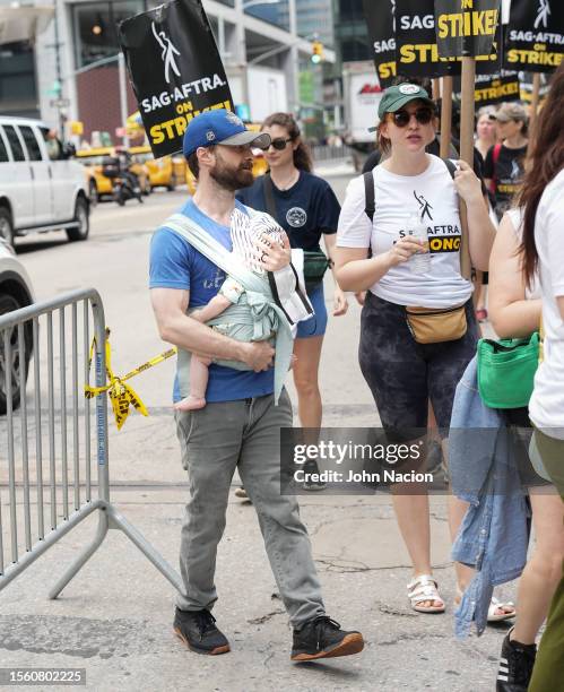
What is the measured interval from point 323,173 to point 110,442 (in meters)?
47.5

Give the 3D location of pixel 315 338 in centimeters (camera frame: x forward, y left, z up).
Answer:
(592, -17, 4)

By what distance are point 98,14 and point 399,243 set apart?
6289cm

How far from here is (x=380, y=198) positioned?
4.41 meters

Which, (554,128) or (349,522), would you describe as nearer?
(554,128)

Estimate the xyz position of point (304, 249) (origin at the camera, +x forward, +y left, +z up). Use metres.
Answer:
(5.97, -0.11, 0.49)

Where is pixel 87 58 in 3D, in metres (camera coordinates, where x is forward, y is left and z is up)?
(63.44, 10.37, 15.34)

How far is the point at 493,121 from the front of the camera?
460 inches

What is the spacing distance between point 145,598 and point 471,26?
8.89 feet

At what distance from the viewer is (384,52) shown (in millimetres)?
8016

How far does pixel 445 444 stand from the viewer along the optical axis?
4.58 metres

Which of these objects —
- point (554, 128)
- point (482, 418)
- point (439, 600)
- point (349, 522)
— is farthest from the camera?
point (349, 522)

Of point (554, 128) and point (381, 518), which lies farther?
point (381, 518)

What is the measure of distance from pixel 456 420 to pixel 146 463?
3364mm

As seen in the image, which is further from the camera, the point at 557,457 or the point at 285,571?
the point at 285,571

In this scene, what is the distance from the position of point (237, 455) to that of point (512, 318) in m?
1.22

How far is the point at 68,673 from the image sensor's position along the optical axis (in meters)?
3.93

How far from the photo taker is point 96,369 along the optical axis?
450 centimetres

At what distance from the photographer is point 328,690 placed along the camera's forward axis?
12.3 ft

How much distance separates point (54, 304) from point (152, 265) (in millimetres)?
439

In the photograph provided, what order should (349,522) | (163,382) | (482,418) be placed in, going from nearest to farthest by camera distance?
(482,418)
(349,522)
(163,382)

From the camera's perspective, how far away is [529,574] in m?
3.29

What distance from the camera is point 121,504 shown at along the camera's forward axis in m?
5.88
